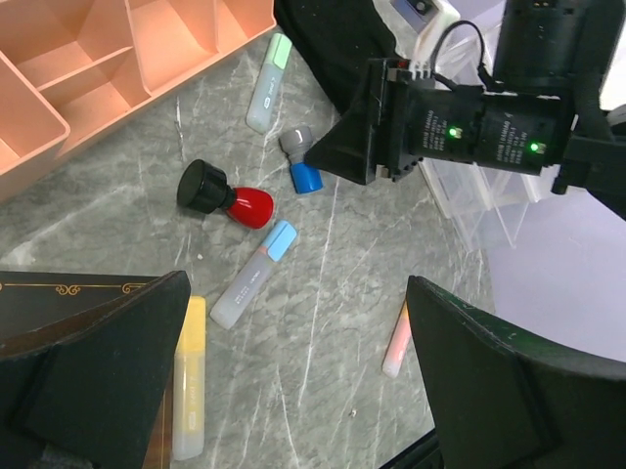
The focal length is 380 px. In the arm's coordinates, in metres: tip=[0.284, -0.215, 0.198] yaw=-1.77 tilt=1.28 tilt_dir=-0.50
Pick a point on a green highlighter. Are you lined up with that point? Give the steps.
Green highlighter: pixel (266, 83)
Where the gripper would land if lowered vertically: (126, 307)
Gap right in the image ≈ 0.095 m
Gap up in the image ≈ 0.227 m
Image right, in the arm's axes = (cos(yaw), sin(yaw)) = (cos(-1.77), sin(-1.77)) = (-0.198, -0.980)
Image up, in the arm's axes = (-sin(yaw), cos(yaw)) = (0.980, -0.198)
Move = gap right × image right + gap up × image up = 0.095 × (-0.198, -0.980) + 0.227 × (0.980, -0.198) = (0.204, -0.138) m
New position = tip + move = (0.284, -0.215) + (0.204, -0.138) = (0.488, -0.353) m
Length of the move = √(0.204² + (-0.138)²) = 0.246 m
Lined up (within 0.02 m)? 0.246 ≥ 0.02, so no
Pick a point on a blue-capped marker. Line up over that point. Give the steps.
Blue-capped marker: pixel (253, 274)
Where the gripper would land if lowered vertically: (126, 307)
Gap right in the image ≈ 0.099 m
Gap up in the image ≈ 0.036 m
Image right, in the arm's axes = (cos(yaw), sin(yaw)) = (cos(-1.77), sin(-1.77)) = (-0.198, -0.980)
Image up, in the arm's axes = (-sin(yaw), cos(yaw)) = (0.980, -0.198)
Move = gap right × image right + gap up × image up = 0.099 × (-0.198, -0.980) + 0.036 × (0.980, -0.198) = (0.016, -0.104) m
New position = tip + move = (0.284, -0.215) + (0.016, -0.104) = (0.300, -0.319) m
Length of the move = √(0.016² + (-0.104)²) = 0.105 m
Lined up already (within 0.02 m)? 0.105 ≥ 0.02, so no
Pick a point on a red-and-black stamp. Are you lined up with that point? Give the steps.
Red-and-black stamp: pixel (225, 198)
Where the gripper would land if lowered vertically: (126, 307)
Gap right in the image ≈ 0.054 m
Gap up in the image ≈ 0.091 m
Image right, in the arm's axes = (cos(yaw), sin(yaw)) = (cos(-1.77), sin(-1.77)) = (-0.198, -0.980)
Image up, in the arm's axes = (-sin(yaw), cos(yaw)) = (0.980, -0.198)
Move = gap right × image right + gap up × image up = 0.054 × (-0.198, -0.980) + 0.091 × (0.980, -0.198) = (0.078, -0.071) m
New position = tip + move = (0.284, -0.215) + (0.078, -0.071) = (0.362, -0.286) m
Length of the move = √(0.078² + (-0.071)²) = 0.105 m
Lined up (within 0.02 m)? 0.105 ≥ 0.02, so no
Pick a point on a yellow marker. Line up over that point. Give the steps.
Yellow marker: pixel (189, 381)
Where the gripper would land if lowered vertically: (126, 307)
Gap right in the image ≈ 0.048 m
Gap up in the image ≈ -0.051 m
Image right, in the arm's axes = (cos(yaw), sin(yaw)) = (cos(-1.77), sin(-1.77)) = (-0.198, -0.980)
Image up, in the arm's axes = (-sin(yaw), cos(yaw)) = (0.980, -0.198)
Move = gap right × image right + gap up × image up = 0.048 × (-0.198, -0.980) + (-0.051) × (0.980, -0.198) = (-0.059, -0.037) m
New position = tip + move = (0.284, -0.215) + (-0.059, -0.037) = (0.225, -0.252) m
Length of the move = √((-0.059)² + (-0.037)²) = 0.070 m
Lined up already (within 0.02 m)? 0.070 ≥ 0.02, so no
